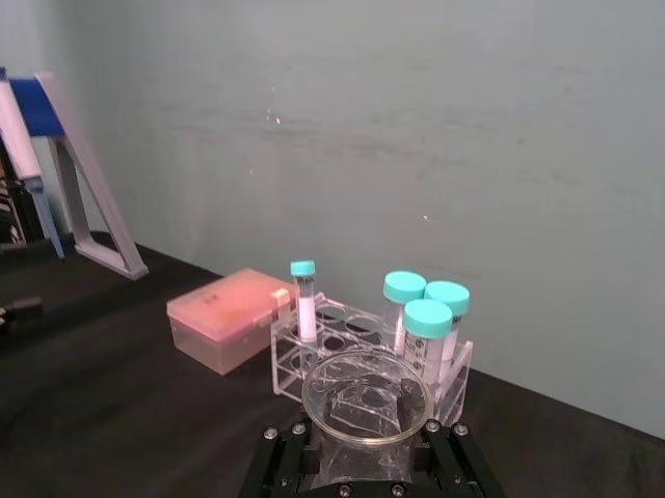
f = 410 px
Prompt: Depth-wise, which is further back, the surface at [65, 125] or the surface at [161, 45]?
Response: surface at [161, 45]

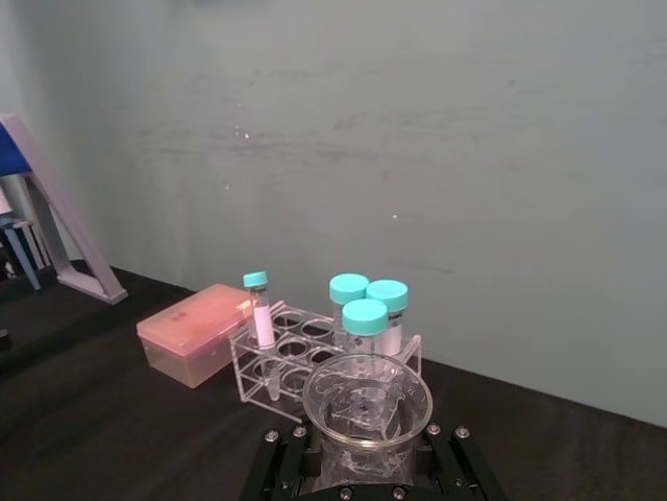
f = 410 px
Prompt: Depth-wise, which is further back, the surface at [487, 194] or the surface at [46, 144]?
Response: surface at [46, 144]

